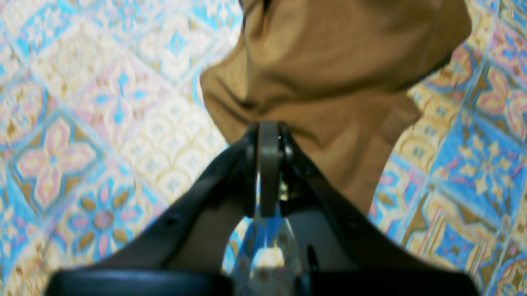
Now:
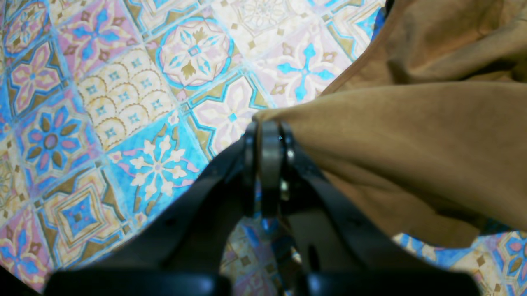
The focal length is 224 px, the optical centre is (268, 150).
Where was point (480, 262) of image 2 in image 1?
hidden
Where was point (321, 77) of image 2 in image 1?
[135, 98]
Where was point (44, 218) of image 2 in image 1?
out of view
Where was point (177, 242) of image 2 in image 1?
on the gripper
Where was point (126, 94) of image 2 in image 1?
out of view
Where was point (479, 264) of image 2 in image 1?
hidden
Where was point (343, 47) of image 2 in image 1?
[152, 69]
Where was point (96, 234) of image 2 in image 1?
out of view
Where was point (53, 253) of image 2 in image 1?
out of view
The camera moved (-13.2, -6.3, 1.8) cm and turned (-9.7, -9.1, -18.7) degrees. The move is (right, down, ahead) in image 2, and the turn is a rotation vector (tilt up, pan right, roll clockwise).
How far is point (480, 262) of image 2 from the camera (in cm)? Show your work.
Same point in image 1: hidden, so can't triangulate
Depth: about 19.2 cm
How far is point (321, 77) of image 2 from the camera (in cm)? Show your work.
Same point in image 1: (135, 98)
Lens distortion: small
With the camera's turn undone = (135, 98) rotated by (9.7, 9.1, 18.7) degrees = (201, 27)
Parallax in x = 201 - 321 = -120 px
Pixels from centre = 201 - 268 = -67 px
Depth = (focal length * move right - pixels from centre * move ahead) / parallax = (224 * (-13.2) - (-67) * 1.8) / (-120) = (-2956.8 - (-120.6)) / (-120) = -2836.2 / (-120) = 23.6 cm
